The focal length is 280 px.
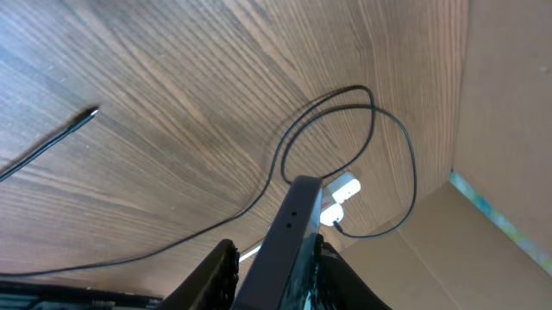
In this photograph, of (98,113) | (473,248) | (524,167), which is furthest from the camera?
(473,248)

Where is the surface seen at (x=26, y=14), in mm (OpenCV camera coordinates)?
(-188, -106, 209)

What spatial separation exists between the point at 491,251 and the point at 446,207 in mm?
152

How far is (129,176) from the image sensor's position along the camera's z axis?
350 millimetres

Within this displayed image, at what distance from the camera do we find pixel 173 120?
0.32m

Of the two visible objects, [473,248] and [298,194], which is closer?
[298,194]

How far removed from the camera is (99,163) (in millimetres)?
320

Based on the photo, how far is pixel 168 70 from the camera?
11.04 inches

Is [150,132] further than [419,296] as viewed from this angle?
No

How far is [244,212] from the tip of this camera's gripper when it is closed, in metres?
0.42

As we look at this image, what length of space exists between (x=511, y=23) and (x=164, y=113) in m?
0.45

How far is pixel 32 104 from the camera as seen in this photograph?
25.1 cm

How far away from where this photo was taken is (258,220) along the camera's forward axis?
549 millimetres

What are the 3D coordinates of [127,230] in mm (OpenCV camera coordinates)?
(-224, 112, 416)

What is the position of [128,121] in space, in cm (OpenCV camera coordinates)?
(-15.9, -3.6, 30.0)

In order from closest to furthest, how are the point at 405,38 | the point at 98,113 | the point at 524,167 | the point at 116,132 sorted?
the point at 98,113, the point at 116,132, the point at 405,38, the point at 524,167

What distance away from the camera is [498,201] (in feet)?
2.20

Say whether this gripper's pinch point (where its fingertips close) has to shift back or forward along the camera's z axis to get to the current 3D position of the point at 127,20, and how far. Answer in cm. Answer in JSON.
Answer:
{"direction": "forward", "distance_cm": 14.2}

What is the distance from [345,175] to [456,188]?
1.621 ft

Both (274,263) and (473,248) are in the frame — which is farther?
(473,248)

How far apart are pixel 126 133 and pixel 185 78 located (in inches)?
3.64

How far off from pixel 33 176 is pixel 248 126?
9.62 inches

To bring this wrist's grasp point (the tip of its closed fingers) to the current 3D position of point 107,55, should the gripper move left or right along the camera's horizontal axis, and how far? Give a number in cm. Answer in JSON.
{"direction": "left", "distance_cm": 15.1}

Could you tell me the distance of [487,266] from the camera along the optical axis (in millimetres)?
716

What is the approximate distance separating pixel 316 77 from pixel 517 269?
744 millimetres

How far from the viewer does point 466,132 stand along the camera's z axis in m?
0.61

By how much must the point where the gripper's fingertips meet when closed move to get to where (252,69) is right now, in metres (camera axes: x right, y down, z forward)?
(-0.027, -0.132, 0.223)
